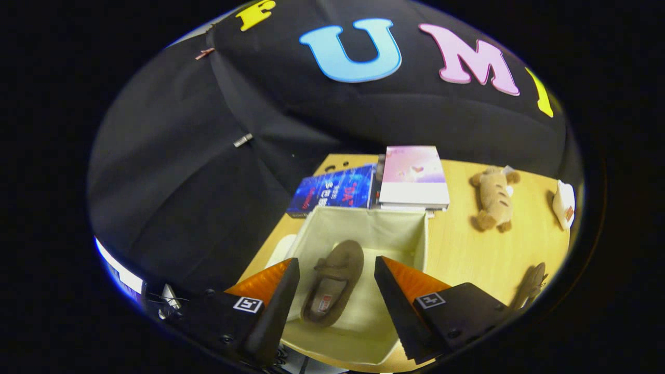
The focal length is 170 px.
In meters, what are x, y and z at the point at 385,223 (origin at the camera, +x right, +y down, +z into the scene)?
(0.079, 0.057, 0.271)

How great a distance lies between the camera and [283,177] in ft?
2.911

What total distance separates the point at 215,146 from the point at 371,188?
71.8 cm

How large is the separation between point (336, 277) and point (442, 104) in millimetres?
635

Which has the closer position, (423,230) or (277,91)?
(423,230)

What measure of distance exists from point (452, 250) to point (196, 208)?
0.908 metres

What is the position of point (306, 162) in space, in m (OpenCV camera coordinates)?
(-0.162, -0.189, 0.872)

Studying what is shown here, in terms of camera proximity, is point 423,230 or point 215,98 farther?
point 215,98

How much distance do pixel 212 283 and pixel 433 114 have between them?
1259 millimetres

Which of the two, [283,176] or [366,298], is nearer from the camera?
[366,298]

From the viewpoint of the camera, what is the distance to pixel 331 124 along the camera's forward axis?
2.174ft

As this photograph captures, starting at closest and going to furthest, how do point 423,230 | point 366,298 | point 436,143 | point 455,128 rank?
point 423,230 → point 366,298 → point 455,128 → point 436,143

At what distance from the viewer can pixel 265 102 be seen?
2.086 ft

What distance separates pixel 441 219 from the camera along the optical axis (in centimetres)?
37.4

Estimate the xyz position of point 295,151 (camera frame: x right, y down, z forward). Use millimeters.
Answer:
(-216, -244, 828)

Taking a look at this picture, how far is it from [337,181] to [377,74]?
0.433 metres

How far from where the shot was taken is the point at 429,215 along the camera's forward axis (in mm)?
350

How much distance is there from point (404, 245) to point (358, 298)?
156mm

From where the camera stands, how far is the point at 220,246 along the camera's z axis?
62.9 cm

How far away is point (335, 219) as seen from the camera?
0.309 meters

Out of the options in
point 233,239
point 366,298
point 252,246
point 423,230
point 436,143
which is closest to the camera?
point 423,230

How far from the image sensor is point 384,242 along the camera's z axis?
1.049 feet

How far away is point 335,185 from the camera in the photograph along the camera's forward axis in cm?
48.1
